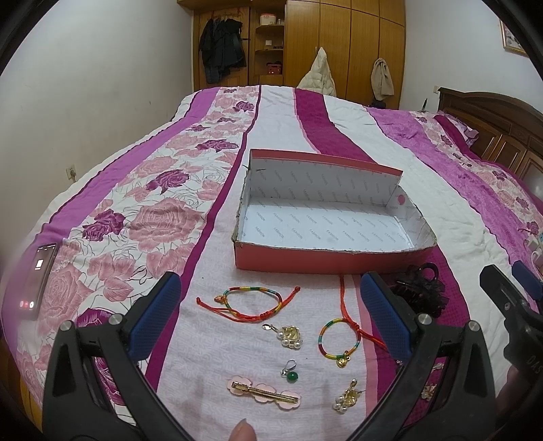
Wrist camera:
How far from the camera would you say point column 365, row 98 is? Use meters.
2.144 meters
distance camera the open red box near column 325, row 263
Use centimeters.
22.2 centimeters
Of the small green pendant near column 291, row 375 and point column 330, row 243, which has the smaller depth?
The small green pendant near column 291, row 375
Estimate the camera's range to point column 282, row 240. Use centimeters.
28.0 centimeters
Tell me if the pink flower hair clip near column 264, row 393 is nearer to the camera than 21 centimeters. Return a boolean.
True
